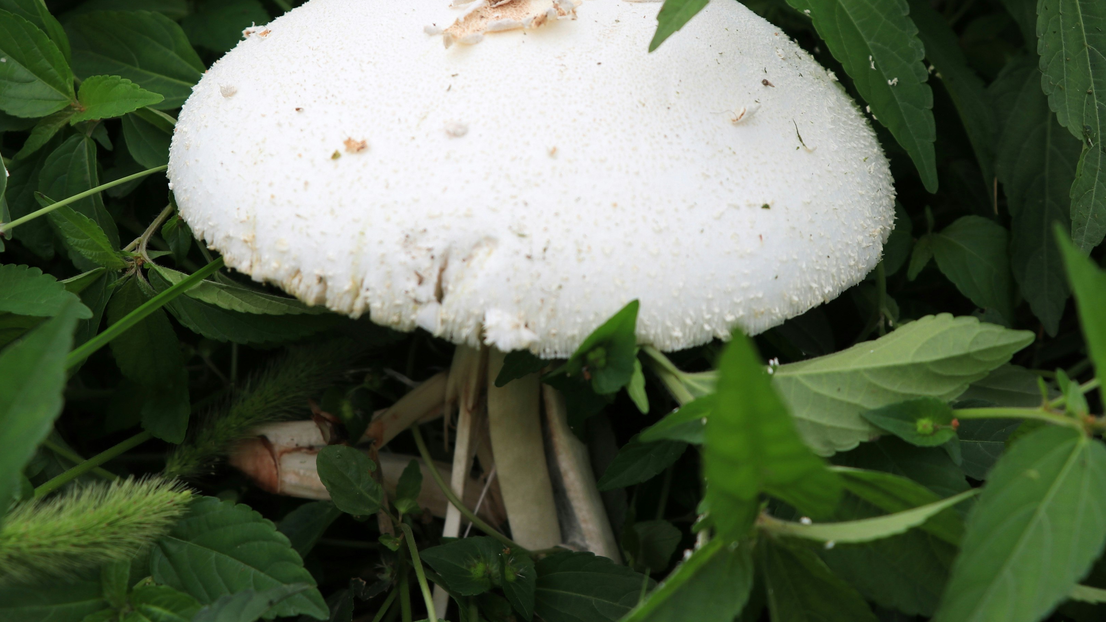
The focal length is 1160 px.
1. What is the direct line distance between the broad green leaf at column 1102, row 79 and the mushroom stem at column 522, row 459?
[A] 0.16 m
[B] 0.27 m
A
